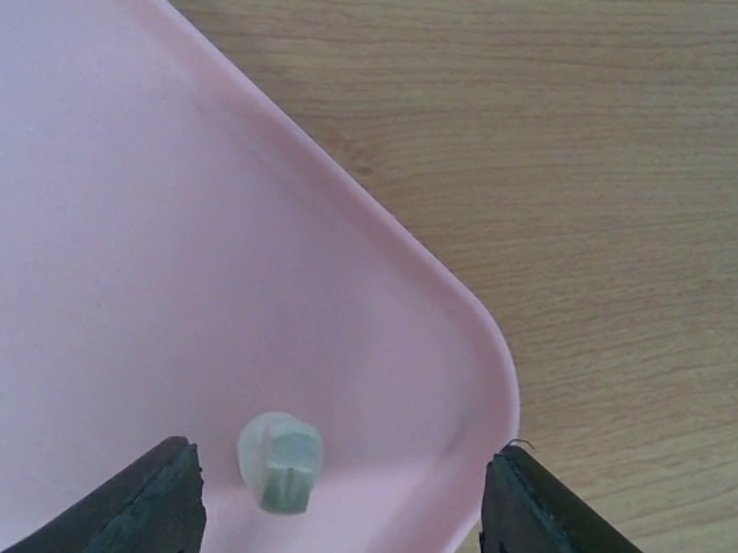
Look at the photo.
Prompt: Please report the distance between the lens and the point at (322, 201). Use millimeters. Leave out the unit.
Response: 141

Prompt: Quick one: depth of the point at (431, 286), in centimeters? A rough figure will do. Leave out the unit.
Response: 14

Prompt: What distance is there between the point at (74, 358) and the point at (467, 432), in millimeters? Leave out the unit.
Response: 93

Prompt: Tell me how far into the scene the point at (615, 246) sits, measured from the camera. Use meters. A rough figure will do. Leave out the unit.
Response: 0.17

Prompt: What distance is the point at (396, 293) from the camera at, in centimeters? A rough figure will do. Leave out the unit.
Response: 14

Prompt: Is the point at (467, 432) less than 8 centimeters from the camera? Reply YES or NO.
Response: NO

